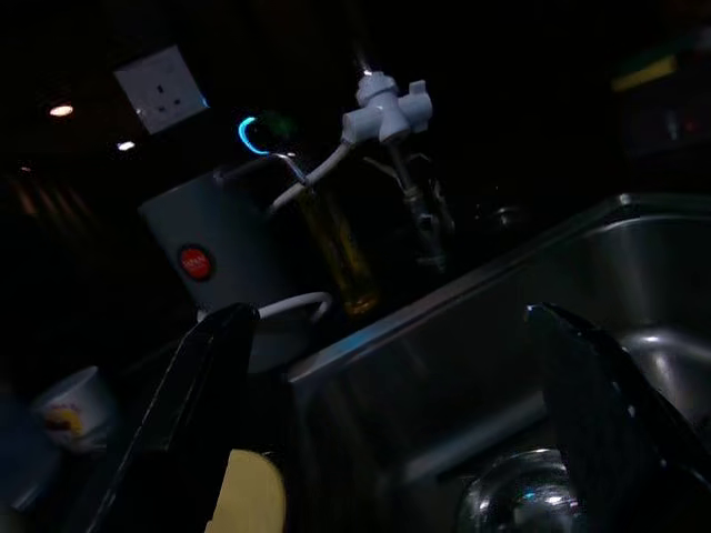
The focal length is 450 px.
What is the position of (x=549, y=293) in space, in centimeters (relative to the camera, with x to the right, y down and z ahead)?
(23.9, 4.0, 56.7)

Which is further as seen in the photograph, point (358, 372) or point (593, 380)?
point (358, 372)

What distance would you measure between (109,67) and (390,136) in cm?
37.5

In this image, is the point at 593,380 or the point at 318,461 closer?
the point at 593,380

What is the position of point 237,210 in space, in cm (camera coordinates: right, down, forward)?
(-13.6, -5.7, 50.2)

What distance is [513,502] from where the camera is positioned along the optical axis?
0.426 metres

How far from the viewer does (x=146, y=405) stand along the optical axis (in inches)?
2.74

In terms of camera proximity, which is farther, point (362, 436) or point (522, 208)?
point (522, 208)

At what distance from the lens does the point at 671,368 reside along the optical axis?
53.7cm

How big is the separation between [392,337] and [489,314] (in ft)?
0.408

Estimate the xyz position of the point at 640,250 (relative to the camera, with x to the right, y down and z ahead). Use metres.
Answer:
(0.339, -0.013, 0.541)

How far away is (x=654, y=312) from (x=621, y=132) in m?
0.255

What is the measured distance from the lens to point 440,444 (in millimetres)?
567

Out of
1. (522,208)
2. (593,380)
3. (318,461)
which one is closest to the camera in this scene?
(593,380)

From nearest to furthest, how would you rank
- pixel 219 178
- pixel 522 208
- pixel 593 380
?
1. pixel 593 380
2. pixel 219 178
3. pixel 522 208

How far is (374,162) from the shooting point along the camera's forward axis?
0.582 meters

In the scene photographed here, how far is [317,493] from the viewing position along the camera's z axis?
0.367 metres

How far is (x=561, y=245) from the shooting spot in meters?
0.560

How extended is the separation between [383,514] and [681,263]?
1.456ft

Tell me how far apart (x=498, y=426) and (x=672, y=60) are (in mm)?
517

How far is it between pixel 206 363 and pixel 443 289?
1.680 feet

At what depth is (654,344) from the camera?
0.566m

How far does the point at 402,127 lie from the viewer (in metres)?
0.406
